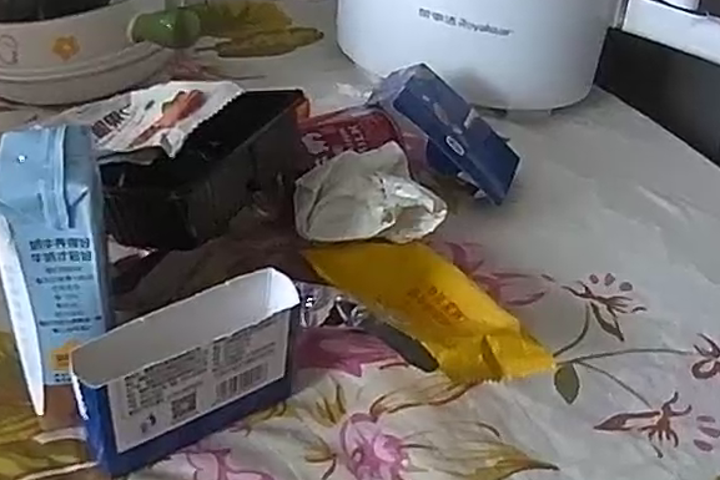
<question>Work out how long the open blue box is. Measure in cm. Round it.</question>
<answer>roughly 9 centimetres</answer>
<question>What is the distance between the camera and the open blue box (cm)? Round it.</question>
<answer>roughly 28 centimetres</answer>
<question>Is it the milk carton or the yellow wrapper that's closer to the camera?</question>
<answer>the milk carton</answer>
